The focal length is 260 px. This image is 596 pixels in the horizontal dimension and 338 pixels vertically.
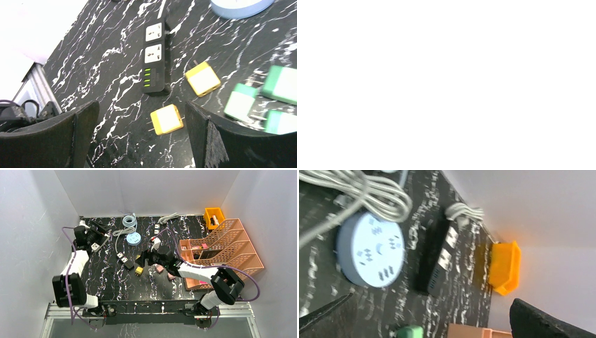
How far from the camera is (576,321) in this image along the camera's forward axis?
0.85 metres

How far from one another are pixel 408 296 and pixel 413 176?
8.81 inches

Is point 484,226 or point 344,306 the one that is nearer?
point 344,306

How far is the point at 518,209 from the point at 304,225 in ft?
1.92

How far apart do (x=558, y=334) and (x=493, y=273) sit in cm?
82.4

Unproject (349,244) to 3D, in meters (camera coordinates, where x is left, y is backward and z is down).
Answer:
(0.123, -0.318, -0.011)

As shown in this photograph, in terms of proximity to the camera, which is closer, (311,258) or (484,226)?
(311,258)

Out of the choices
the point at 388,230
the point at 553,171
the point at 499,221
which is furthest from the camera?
the point at 499,221

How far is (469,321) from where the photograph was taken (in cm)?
75.2

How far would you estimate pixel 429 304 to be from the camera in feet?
1.78

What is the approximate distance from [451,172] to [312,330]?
1.865 ft

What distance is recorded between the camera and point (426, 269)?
499mm

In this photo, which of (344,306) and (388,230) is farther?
(388,230)

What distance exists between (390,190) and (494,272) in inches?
24.81

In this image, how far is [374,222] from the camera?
0.35m

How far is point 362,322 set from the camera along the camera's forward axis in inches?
14.50

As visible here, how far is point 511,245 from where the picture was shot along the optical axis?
0.91 meters

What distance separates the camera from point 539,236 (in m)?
0.89

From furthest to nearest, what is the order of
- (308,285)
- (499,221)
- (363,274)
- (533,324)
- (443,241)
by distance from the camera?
(499,221) > (443,241) > (363,274) > (308,285) > (533,324)

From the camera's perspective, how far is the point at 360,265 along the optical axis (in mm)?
329

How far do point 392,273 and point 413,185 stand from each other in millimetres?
190

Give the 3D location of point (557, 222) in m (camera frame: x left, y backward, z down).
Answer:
(-0.323, -0.779, -0.091)

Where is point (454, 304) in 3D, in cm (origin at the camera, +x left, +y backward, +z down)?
(-1.9, -66.2, 13.2)
